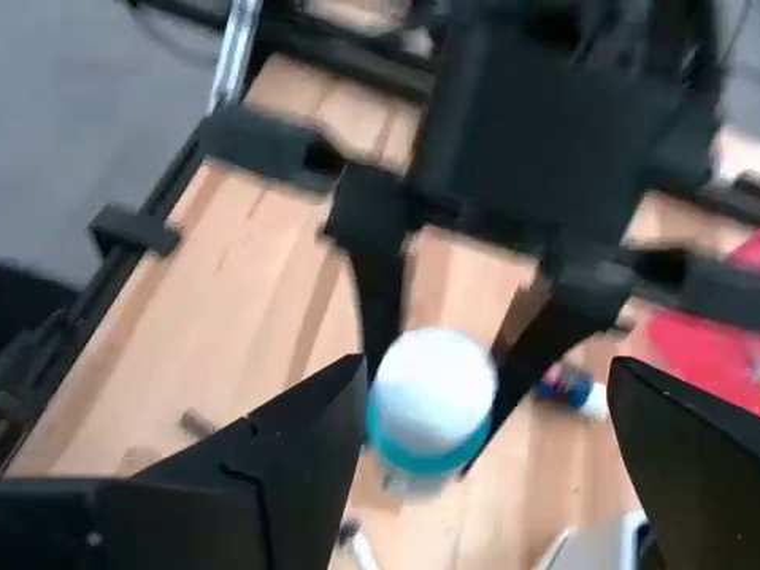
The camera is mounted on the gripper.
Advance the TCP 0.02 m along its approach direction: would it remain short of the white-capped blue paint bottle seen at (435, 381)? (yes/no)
No.
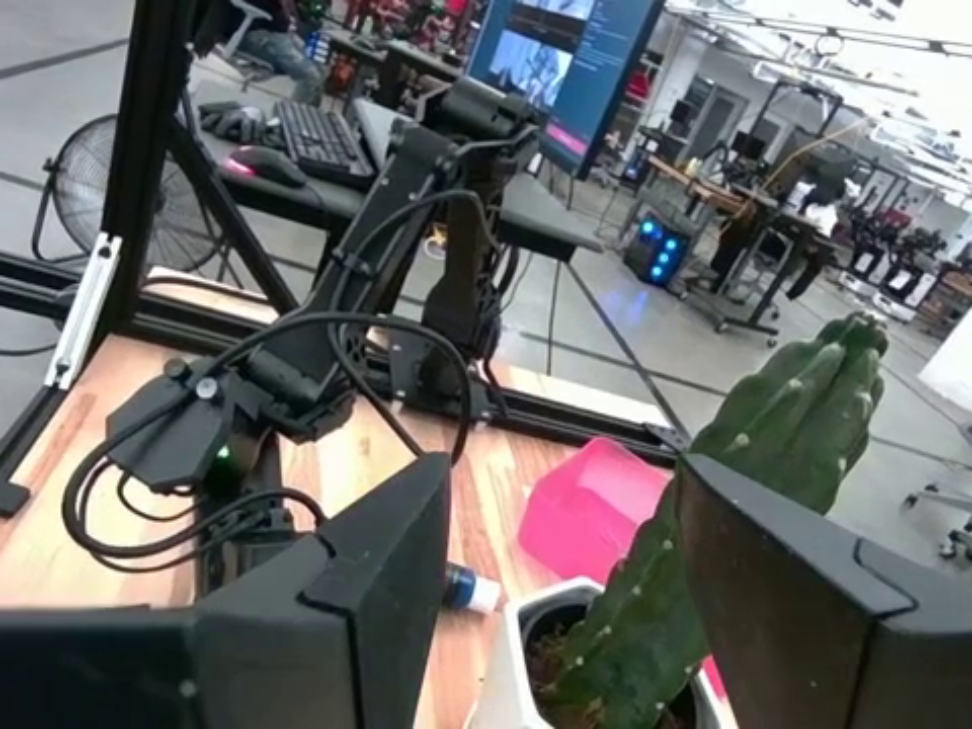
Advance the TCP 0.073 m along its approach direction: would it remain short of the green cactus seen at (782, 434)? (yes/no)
Yes.
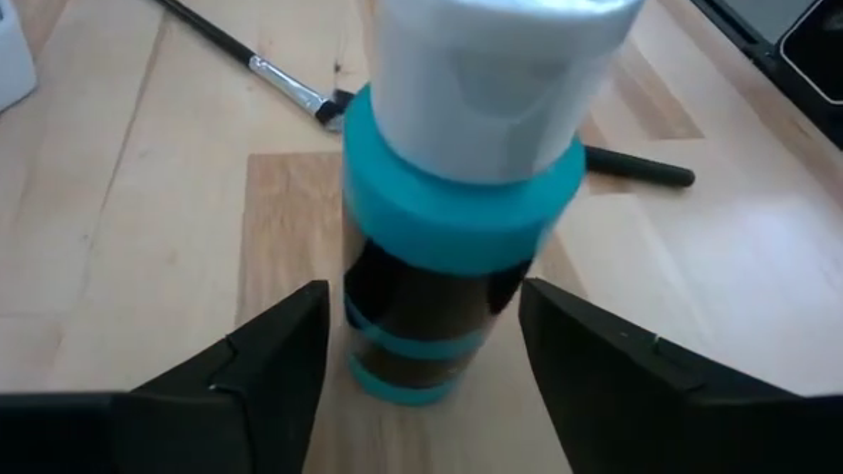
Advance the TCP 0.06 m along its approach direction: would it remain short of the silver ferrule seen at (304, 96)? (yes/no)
Yes.
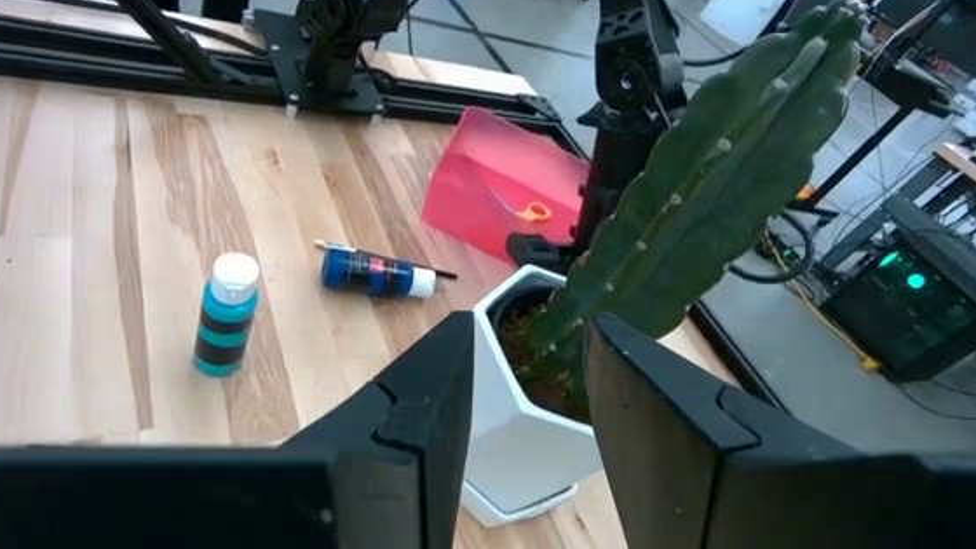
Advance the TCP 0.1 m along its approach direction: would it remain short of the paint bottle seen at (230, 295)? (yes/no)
Yes.
